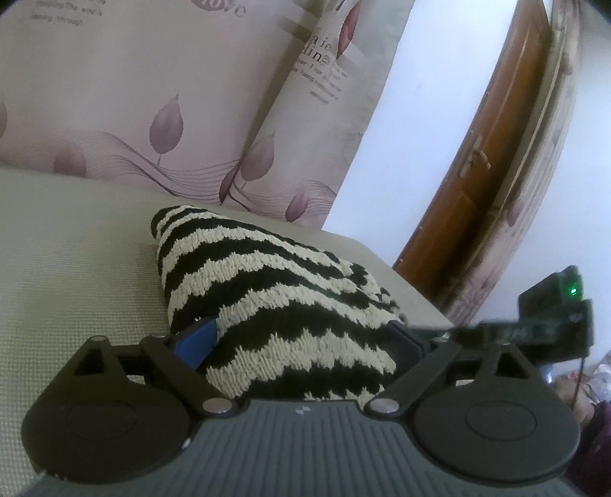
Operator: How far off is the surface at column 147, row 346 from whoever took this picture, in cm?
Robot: Close to 8.2 cm.
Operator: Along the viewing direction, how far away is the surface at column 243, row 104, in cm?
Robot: About 40.8 cm from the camera.
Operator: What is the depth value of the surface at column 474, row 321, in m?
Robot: Depth: 1.433 m.
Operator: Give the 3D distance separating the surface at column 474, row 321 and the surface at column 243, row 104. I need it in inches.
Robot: approx 65.0 in
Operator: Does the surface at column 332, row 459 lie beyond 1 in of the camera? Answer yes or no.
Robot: yes
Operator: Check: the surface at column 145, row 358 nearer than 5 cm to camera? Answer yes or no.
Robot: no
